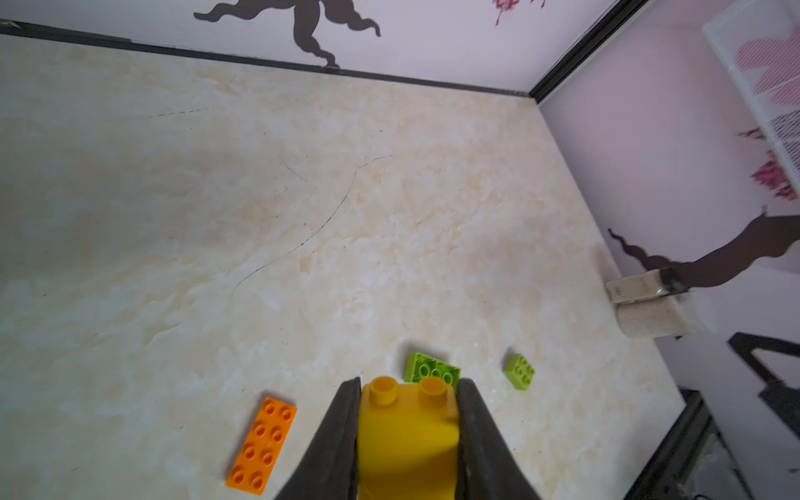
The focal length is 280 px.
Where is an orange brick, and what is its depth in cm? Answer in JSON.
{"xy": [251, 471], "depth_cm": 23.7}
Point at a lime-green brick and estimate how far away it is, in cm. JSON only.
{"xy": [518, 370], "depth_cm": 37.9}
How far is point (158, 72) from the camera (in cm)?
32.5
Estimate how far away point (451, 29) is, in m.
0.502
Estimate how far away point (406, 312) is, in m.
0.361
